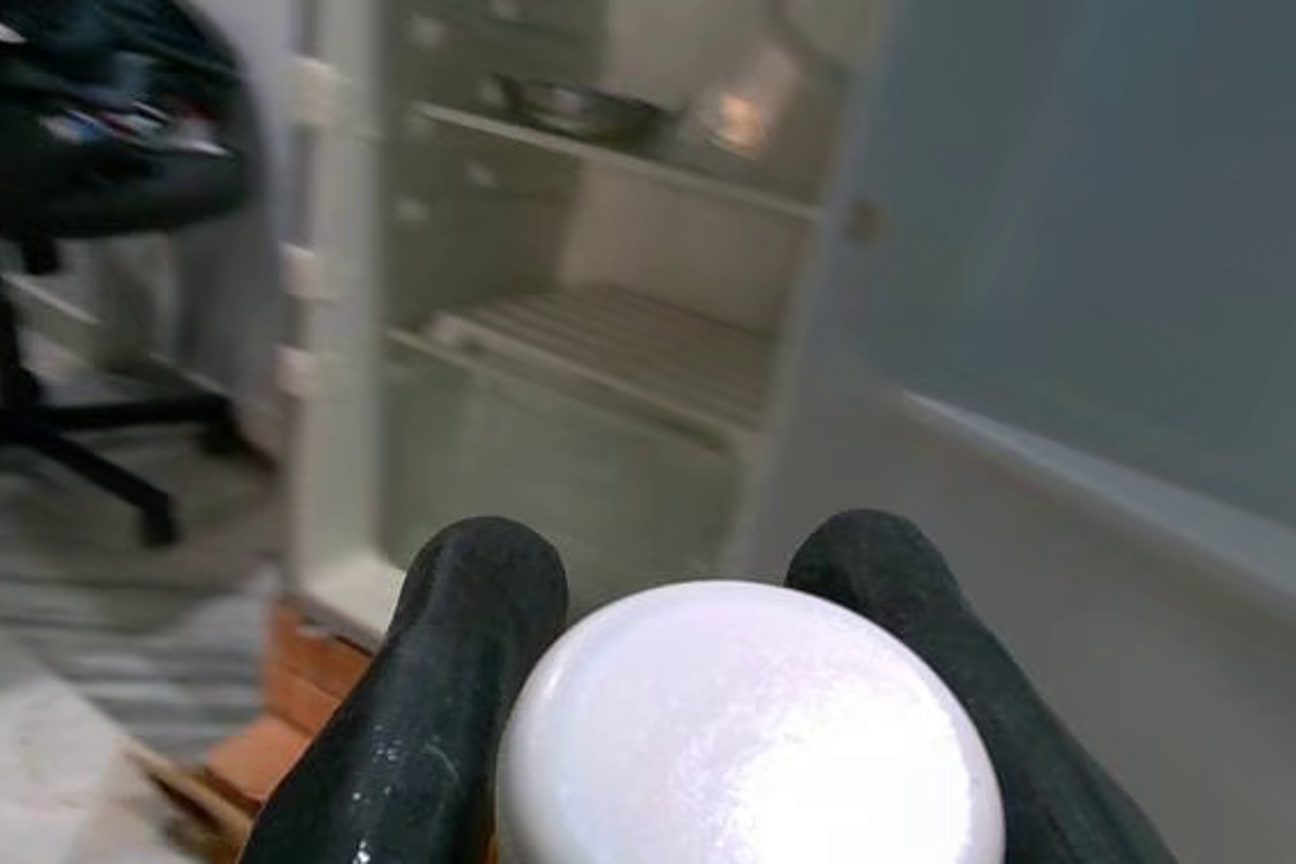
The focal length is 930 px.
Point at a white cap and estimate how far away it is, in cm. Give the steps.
Pixel: (750, 810)
Edges: (499, 841), (1003, 841)
Span in the image = 1003 − 499 = 504 px
Physical span ≈ 3.1 cm
Distance = focal length × physical span / span in the image = 930 × 3.1 / 504 = 5.7 cm
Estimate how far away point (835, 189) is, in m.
0.35
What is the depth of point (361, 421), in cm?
79.3
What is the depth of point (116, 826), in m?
0.86
